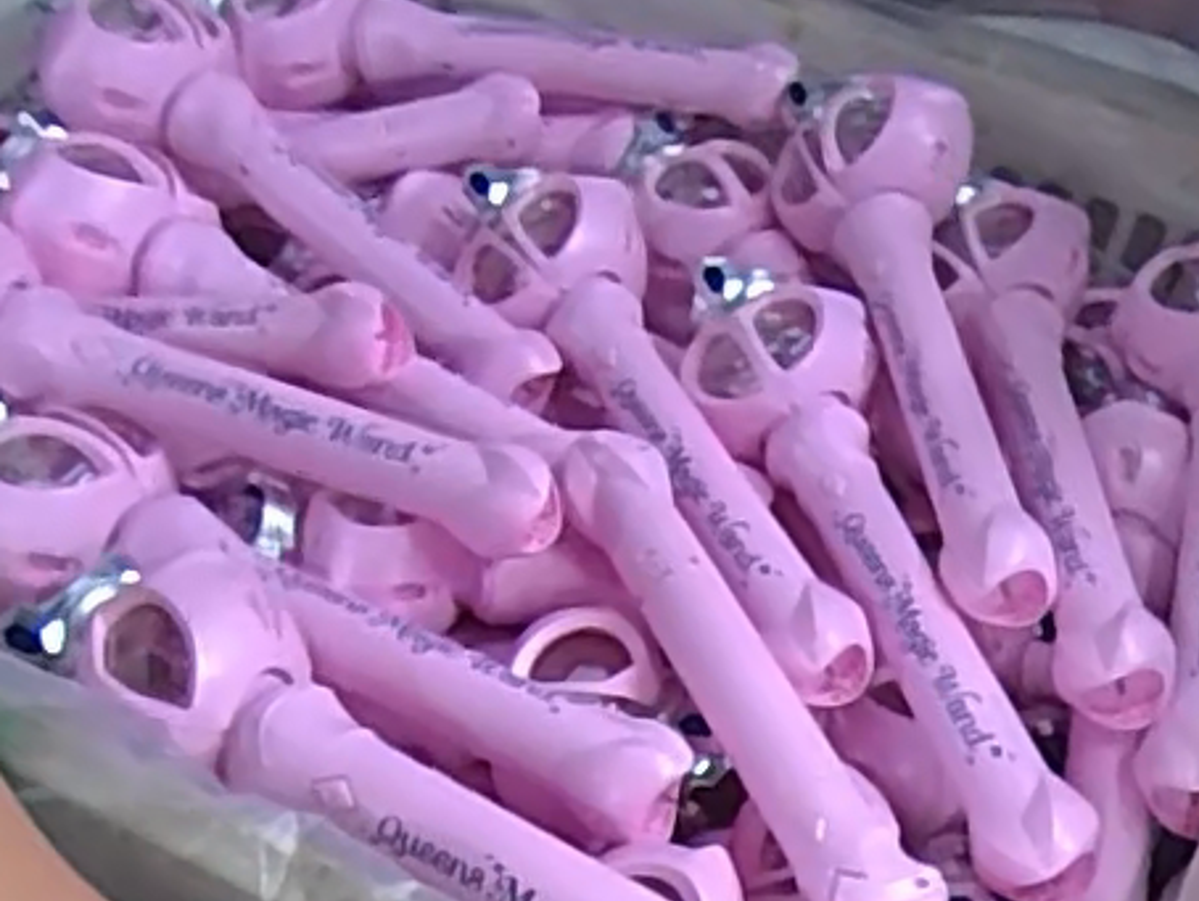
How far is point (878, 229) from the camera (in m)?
0.69
